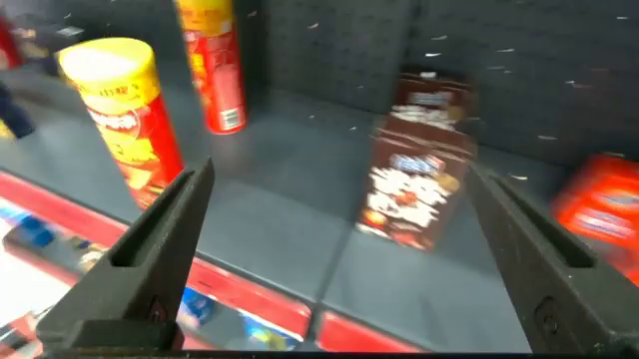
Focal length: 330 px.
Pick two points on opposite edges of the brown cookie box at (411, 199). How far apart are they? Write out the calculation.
True size ~ 14.2 cm
Endpoints: (401, 243), (430, 126)
Apparent size = sqrt((430 - 401)**2 + (243 - 126)**2) = 121 px
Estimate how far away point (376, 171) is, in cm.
36.4
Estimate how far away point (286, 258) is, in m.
0.377
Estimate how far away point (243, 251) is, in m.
0.382
